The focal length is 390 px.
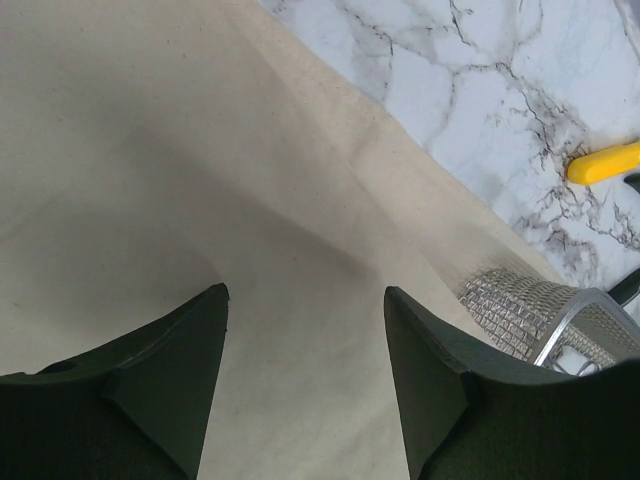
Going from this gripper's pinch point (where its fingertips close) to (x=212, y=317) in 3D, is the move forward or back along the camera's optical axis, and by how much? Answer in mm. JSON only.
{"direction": "back", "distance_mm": 22}

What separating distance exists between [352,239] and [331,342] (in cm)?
5.5

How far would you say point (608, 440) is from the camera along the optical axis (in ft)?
0.125

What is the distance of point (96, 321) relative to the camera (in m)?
0.150

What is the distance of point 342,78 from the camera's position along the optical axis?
167mm

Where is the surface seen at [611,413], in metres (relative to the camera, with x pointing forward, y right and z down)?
(0.038, 0.028, 0.016)

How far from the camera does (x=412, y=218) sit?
20.8 centimetres

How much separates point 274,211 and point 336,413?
122mm

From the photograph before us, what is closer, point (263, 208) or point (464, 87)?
point (263, 208)

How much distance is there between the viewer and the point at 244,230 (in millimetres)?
167

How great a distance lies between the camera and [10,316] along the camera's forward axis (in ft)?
0.452

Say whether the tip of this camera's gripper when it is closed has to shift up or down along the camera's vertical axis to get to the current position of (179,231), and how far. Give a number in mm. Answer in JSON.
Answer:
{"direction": "up", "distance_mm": 24}

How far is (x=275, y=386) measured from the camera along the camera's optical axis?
0.196m

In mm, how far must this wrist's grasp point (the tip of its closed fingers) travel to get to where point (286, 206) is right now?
44

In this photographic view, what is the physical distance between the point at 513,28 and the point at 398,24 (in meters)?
0.074

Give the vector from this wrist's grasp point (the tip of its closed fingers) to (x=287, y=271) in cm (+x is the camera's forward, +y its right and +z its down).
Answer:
(3.3, -1.0, -0.7)

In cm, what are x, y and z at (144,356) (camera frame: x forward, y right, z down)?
(8.2, -3.8, 2.4)

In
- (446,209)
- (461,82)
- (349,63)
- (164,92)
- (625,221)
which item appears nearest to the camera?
(164,92)

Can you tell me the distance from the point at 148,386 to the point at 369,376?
160 mm

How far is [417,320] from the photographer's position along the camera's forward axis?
4.21 inches

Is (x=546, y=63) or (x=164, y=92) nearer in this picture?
(x=164, y=92)

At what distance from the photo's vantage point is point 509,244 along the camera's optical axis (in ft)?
0.819

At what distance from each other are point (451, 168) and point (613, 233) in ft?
0.640

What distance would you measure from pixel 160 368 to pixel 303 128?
4.45 inches

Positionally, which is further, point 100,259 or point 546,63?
point 546,63

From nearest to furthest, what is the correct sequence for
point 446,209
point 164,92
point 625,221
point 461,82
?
point 164,92 < point 461,82 < point 446,209 < point 625,221

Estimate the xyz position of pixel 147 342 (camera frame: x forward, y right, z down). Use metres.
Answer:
(0.091, -0.041, 0.023)
